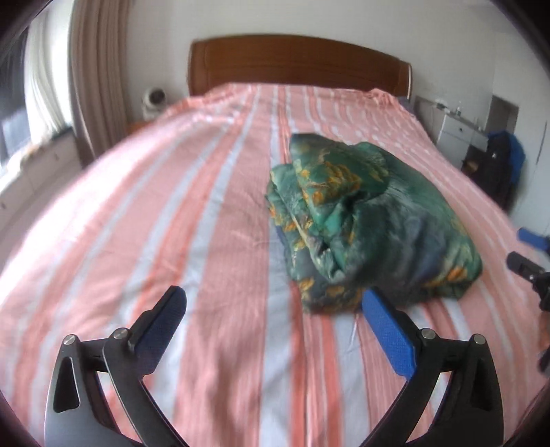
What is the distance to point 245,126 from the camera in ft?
2.76

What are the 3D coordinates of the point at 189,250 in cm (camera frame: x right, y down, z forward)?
(-12.7, 3.3, 30.6)

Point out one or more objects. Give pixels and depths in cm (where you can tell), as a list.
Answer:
- striped bed (165, 213): 36.8 cm
- green garment (371, 224)

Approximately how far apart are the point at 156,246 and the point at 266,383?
0.26 meters

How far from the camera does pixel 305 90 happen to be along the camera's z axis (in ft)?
4.14

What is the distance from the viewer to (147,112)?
1524 millimetres

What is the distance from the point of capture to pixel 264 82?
1.42m

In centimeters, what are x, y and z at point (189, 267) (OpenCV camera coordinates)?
(-11.7, 5.4, 28.2)

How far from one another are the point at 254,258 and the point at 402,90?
2.03m

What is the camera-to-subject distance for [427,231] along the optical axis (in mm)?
185

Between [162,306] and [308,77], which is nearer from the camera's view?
[162,306]

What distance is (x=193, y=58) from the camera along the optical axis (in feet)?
4.26

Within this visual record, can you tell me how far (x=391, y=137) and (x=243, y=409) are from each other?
124.1cm

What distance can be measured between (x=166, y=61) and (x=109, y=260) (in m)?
2.19

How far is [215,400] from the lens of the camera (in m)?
0.15

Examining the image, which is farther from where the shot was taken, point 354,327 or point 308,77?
point 308,77

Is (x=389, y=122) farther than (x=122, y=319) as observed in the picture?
Yes

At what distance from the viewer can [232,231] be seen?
13.36 inches
